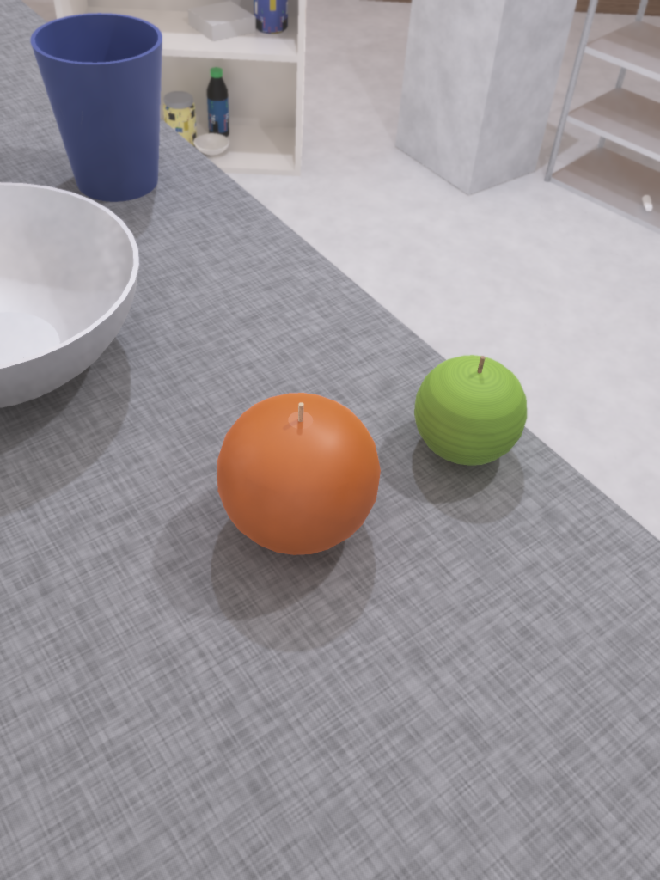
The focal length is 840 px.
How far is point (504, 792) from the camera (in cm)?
35.4
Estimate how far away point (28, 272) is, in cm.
55.8
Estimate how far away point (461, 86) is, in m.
1.906
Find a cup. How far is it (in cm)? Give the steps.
Position in the image: (105, 99)
Opposite edges: (51, 107), (160, 107)
Apparent size = 160 - 51 = 109 px
Actual size ~ 7.6 cm
Distance from the camera = focal length * actual size / apparent size = 840 * 7.6 / 109 = 58.6 cm
